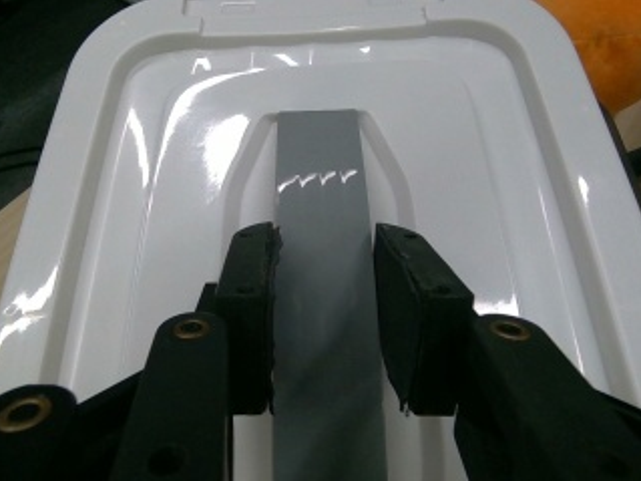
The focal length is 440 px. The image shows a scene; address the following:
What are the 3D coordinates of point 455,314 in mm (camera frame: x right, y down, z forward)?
(23, 13, 76)

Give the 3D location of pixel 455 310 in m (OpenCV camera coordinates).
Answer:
(0.023, 0.012, 0.076)

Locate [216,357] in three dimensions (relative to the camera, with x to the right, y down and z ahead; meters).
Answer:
(-0.015, 0.017, 0.063)

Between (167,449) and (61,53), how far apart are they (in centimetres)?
196.8

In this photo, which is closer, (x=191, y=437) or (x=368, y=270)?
(x=191, y=437)

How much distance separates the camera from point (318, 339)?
9.6 centimetres

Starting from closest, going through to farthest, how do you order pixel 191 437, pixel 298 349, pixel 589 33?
pixel 191 437, pixel 298 349, pixel 589 33

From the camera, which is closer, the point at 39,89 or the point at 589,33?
the point at 589,33

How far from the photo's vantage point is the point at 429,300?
0.247 feet

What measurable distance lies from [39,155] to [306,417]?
153.7 cm

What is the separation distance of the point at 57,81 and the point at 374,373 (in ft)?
5.93

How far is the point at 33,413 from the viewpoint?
0.177ft

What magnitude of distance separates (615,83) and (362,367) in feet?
1.13

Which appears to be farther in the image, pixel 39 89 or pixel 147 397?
pixel 39 89

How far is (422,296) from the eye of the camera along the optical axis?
0.250 feet

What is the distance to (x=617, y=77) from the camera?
33.0 centimetres

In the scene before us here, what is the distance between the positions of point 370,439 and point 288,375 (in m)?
0.02

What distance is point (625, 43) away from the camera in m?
0.32

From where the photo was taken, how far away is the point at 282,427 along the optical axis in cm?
8.8

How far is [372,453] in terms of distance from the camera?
8.8cm

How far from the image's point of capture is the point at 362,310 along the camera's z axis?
0.327ft

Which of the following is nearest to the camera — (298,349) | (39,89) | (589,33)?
(298,349)
